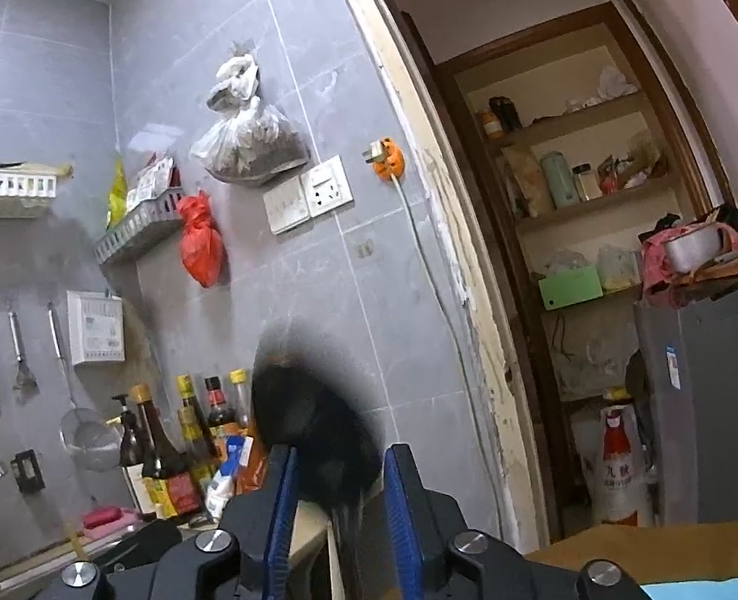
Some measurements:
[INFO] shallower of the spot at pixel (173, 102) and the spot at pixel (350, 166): the spot at pixel (350, 166)
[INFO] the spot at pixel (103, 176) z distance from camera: 39 in
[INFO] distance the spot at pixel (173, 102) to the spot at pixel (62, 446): 33 in
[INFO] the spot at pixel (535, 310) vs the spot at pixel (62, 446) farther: the spot at pixel (535, 310)
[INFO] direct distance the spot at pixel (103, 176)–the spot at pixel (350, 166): 29 in
